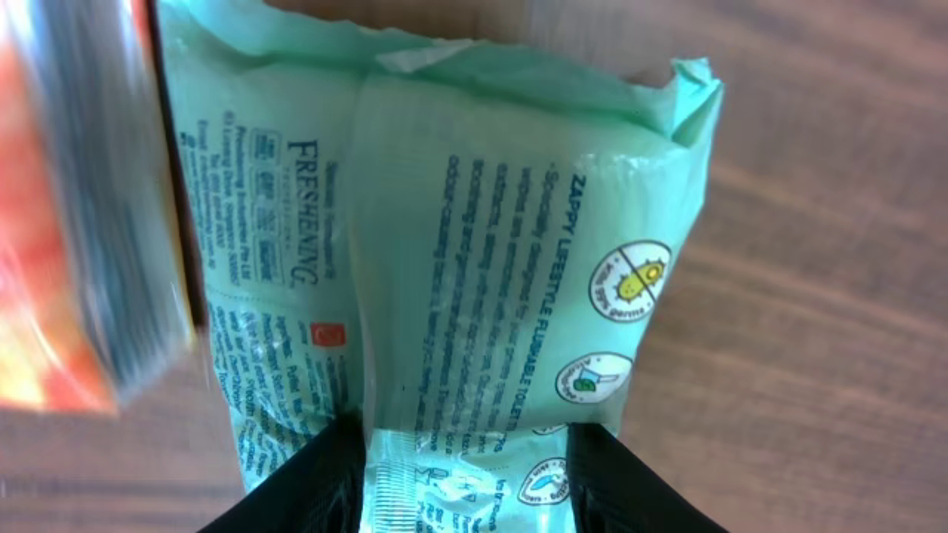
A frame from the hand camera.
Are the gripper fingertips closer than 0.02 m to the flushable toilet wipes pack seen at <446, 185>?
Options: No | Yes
No

